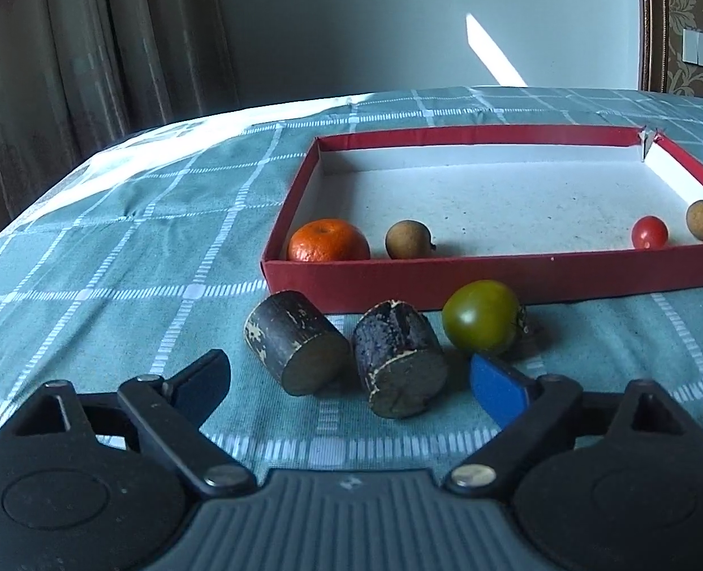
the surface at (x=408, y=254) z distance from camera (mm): 223
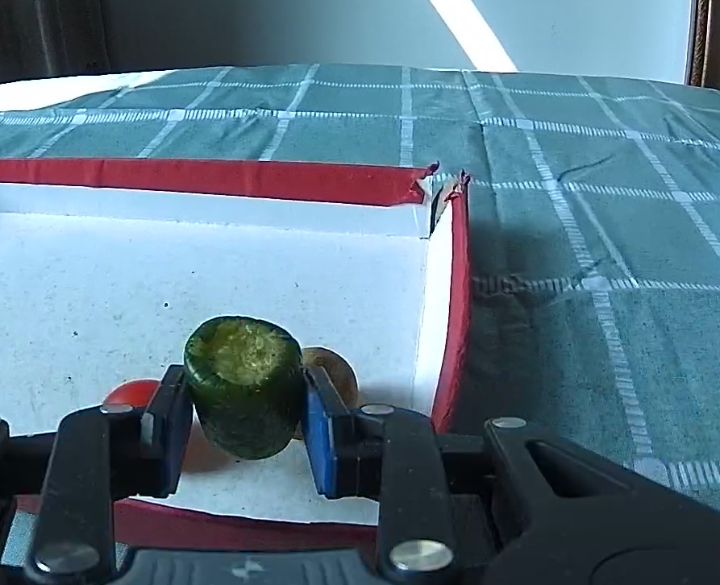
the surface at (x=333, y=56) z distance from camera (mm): 1088
